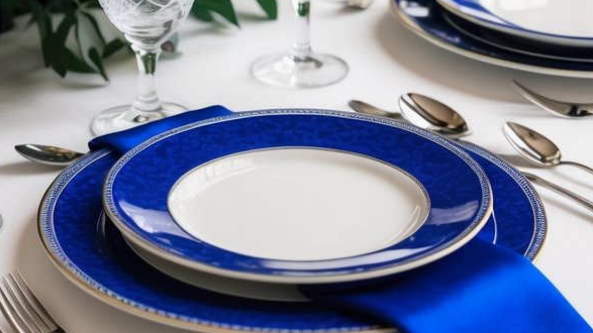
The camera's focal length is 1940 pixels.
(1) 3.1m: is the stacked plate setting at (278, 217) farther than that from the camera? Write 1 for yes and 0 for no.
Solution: 0
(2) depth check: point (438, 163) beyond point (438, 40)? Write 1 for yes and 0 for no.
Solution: 0
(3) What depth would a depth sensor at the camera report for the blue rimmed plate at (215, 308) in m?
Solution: It's roughly 1.18m from the lens.
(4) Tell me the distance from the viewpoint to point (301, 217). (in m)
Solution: Roughly 1.28m from the viewpoint.
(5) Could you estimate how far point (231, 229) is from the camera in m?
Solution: About 1.27m from the camera.
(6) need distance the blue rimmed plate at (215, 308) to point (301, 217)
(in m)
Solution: Best guess: 0.12m.
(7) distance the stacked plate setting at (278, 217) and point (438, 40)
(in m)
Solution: 0.33m
